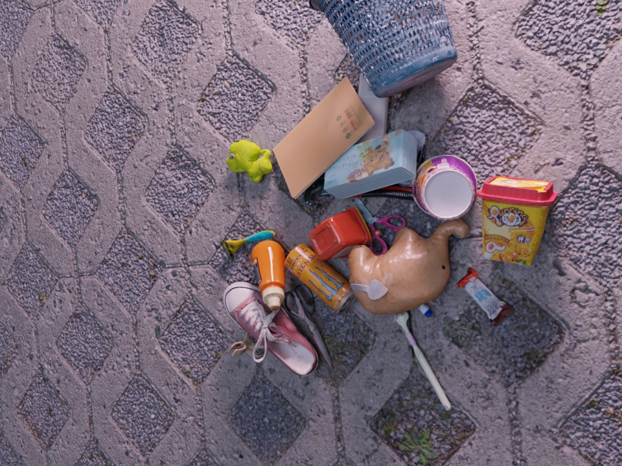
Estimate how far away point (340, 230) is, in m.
1.040
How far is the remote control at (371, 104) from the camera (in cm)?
108.8
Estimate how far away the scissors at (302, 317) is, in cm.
114.8
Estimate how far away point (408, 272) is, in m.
0.990
